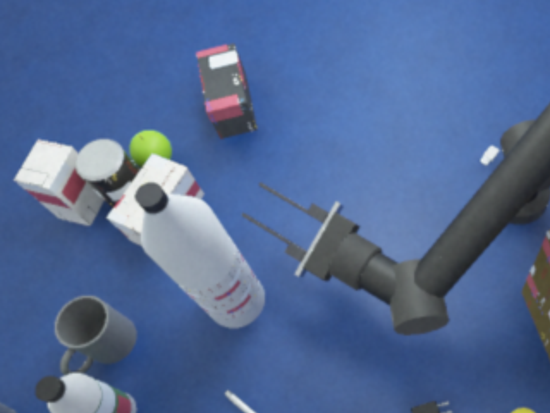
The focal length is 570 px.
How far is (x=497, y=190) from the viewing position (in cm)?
61.4

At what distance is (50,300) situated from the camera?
96.4 centimetres

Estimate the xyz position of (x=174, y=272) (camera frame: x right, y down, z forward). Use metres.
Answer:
(-0.115, 0.080, 0.698)

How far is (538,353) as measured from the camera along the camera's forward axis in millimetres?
741

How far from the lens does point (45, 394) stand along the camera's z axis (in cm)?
70.2

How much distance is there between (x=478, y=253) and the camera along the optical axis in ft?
2.106

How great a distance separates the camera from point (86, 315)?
891 mm

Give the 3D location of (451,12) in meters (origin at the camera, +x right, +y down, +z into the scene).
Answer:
(0.332, -0.359, 1.086)

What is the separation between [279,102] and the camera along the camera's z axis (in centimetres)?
106.6

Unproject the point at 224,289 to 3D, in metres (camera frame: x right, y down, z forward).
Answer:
(-0.063, 0.109, 0.757)

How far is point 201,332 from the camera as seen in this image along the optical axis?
0.877m

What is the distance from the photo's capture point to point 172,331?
88.9cm
